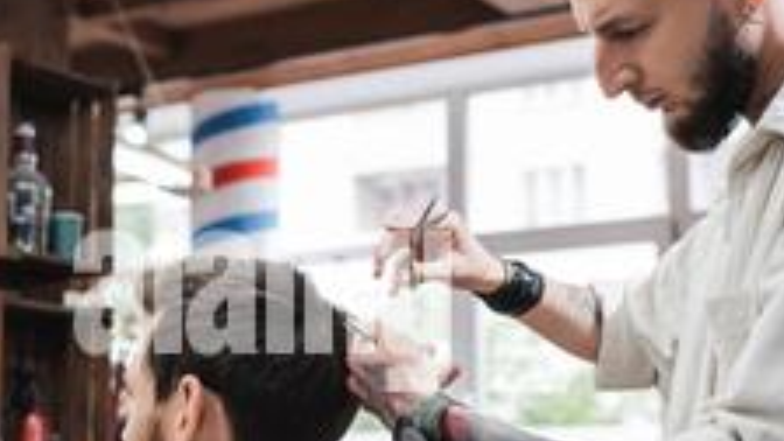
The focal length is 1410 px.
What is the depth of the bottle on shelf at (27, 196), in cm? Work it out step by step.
Endpoints: (28, 121), (28, 255)
Actual size: about 30.7 cm
Size in the image = 255 - 121 = 134 px
Depth = focal length * actual size / size in the image = 1410 * 30.7 / 134 = 323.0 cm
